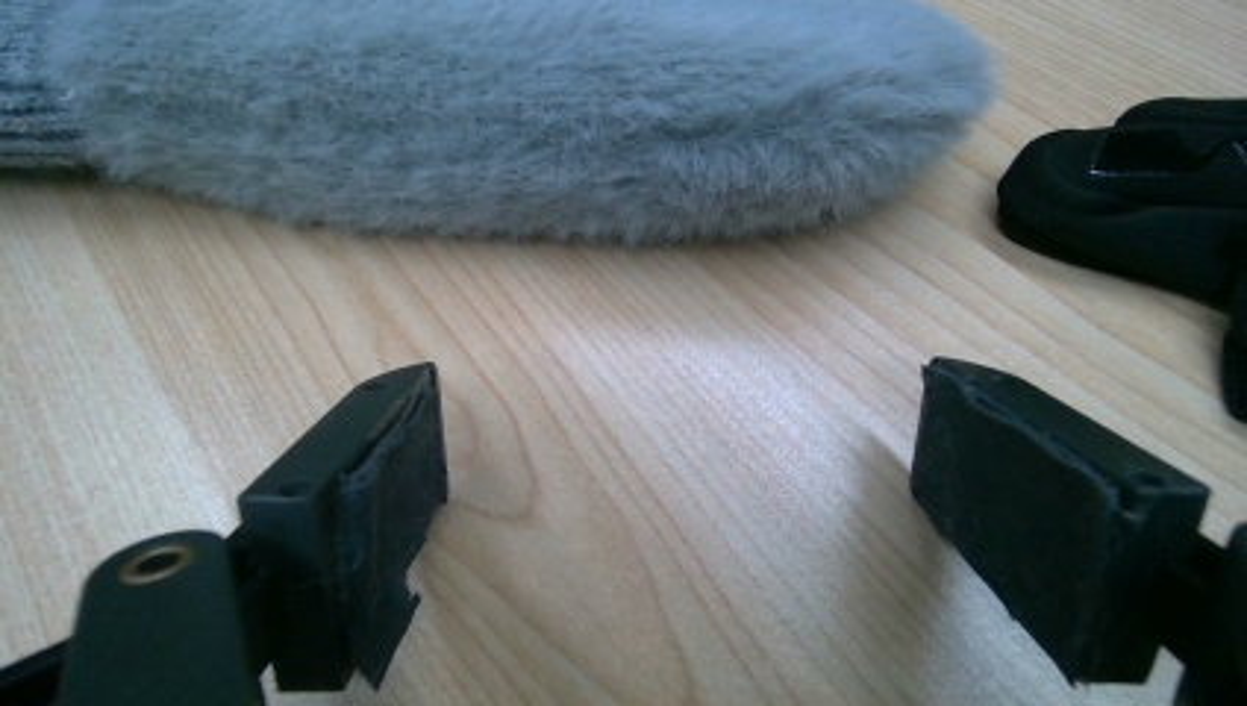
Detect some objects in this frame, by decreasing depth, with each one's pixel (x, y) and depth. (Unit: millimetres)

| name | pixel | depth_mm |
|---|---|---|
| black fabric glove | [1157, 195] | 116 |
| gray fluffy mitten | [533, 119] | 107 |

